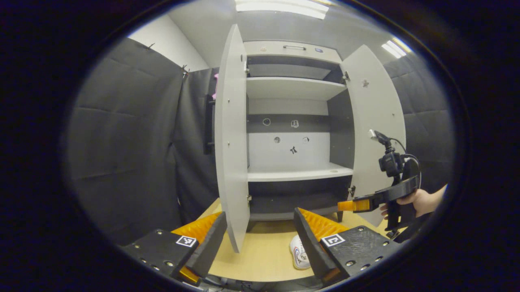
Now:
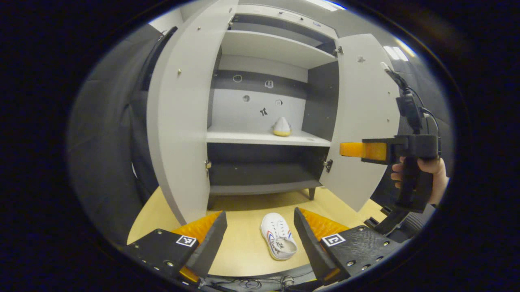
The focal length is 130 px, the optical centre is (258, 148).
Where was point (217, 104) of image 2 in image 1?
[252, 147]
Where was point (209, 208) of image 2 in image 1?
[247, 230]
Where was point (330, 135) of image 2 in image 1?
[351, 164]
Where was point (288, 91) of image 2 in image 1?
[312, 127]
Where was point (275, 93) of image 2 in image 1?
[301, 131]
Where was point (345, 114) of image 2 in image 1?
[362, 143]
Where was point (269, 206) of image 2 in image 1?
hidden
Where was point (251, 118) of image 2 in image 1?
[283, 157]
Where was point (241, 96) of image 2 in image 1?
[272, 138]
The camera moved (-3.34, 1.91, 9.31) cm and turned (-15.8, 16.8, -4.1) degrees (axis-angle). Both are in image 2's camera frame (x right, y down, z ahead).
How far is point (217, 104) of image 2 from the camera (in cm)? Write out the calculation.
Same point in image 1: (252, 147)
Lens distortion: too large to triangulate
Estimated depth: about 55.5 cm
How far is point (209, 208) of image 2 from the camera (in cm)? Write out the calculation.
Same point in image 1: (247, 230)
Lens distortion: too large to triangulate
Estimated depth: about 42.9 cm
